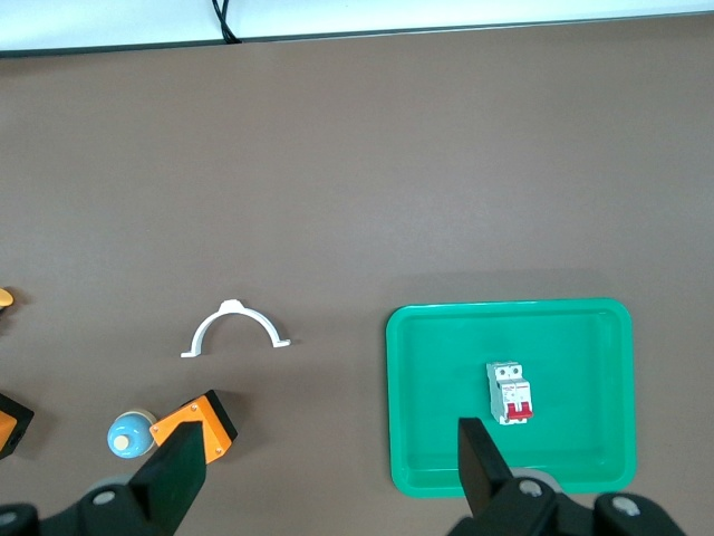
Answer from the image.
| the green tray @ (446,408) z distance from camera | 60.9 centimetres |
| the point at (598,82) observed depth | 60.3 centimetres |
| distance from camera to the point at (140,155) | 61.4 centimetres |
